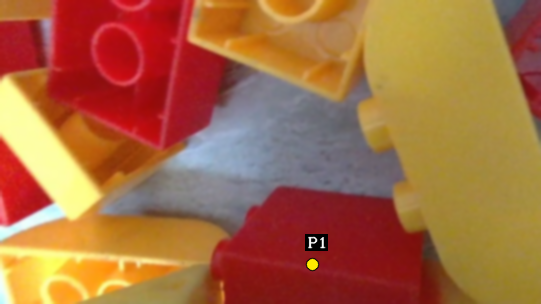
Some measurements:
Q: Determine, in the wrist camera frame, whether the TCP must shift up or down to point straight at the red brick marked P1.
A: Should be up.
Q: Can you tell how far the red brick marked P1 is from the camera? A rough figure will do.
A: It's roughly 7 centimeters from the lens.
